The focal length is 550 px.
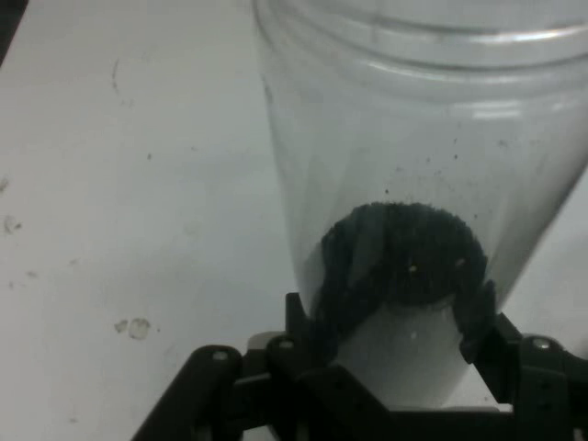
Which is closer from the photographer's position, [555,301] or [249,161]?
[555,301]

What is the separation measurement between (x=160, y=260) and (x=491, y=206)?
0.20 meters

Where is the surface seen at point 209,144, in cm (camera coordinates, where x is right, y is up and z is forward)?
(-5.9, 5.2, 38.4)

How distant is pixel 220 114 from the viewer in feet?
1.31

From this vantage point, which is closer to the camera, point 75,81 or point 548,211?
point 548,211

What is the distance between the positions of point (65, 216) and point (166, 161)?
0.07 metres

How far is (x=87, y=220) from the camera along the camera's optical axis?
361mm

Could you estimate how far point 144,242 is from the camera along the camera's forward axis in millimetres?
345

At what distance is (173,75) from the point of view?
0.43 meters

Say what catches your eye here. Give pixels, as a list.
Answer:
- jar [414,139]

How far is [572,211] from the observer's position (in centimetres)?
31.4

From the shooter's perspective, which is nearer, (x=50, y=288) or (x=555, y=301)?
(x=555, y=301)

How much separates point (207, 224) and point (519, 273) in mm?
183

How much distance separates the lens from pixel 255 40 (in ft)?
1.44

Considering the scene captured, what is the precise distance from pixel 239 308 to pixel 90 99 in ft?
0.73

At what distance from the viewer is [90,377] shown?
0.983 feet

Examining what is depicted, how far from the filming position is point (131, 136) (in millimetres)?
399

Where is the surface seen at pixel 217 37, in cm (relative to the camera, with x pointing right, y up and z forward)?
(-6.2, 14.7, 45.0)
